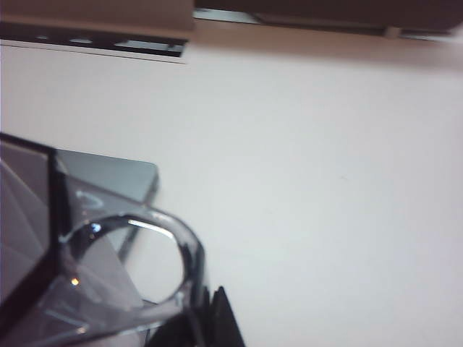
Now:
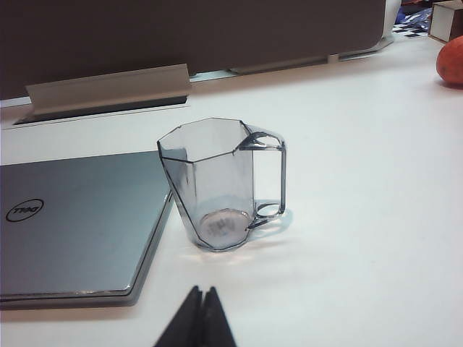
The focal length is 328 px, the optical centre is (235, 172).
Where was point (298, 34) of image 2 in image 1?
out of view
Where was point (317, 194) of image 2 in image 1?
[356, 325]
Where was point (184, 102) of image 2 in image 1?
[177, 53]
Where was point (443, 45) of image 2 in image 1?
out of view
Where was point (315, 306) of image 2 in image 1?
out of view
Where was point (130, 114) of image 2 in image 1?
[98, 56]
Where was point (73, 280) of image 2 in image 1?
out of view
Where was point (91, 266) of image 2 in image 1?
out of view
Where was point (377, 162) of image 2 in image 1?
[451, 269]
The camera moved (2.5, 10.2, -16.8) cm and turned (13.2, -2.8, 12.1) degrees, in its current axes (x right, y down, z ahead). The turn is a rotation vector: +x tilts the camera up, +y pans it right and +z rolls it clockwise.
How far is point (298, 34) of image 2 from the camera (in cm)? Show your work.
Same point in image 1: out of view, so can't triangulate
Depth ≈ 69.2 cm
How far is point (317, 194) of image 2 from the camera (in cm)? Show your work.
Same point in image 1: (356, 325)
Lens distortion: small
Without the rotation = (356, 325) rotated by (-13.2, 2.8, -12.1) degrees = (437, 397)
Shift in y = 397 - 194 = 203 px
Pixels from centre = 397 - 172 = 225 px
Depth = (focal length · move down - pixels from centre · move ahead) / shift = (328 · 10.2 - 225 · (-16.8)) / 203 = (3345.6 - (-3780)) / 203 = 7125.6 / 203 = 35.1 cm
